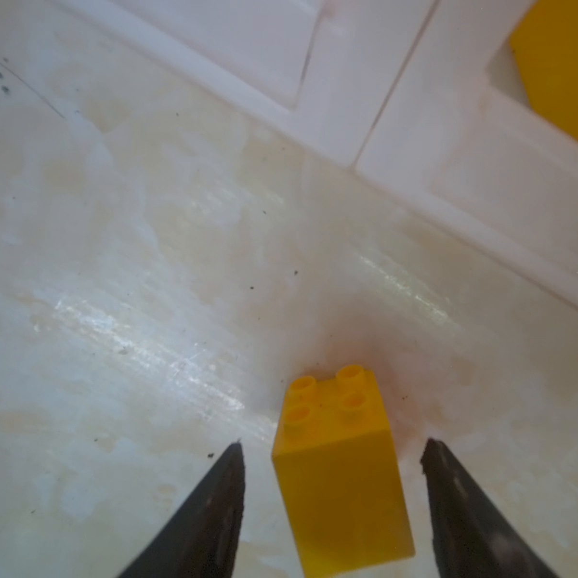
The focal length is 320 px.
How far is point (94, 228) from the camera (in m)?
0.102
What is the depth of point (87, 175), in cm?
9.9
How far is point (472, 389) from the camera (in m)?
0.116
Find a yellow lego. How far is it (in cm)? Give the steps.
Position in the image: (334, 462)
Edges: (279, 485), (395, 457)
Size in pixels = sqrt((395 - 279)^2 + (485 - 457)^2) = 119 px
Actual size ≈ 3.1 cm
Depth = focal length * actual size / size in pixels = 320 * 3.1 / 119 = 8.3 cm
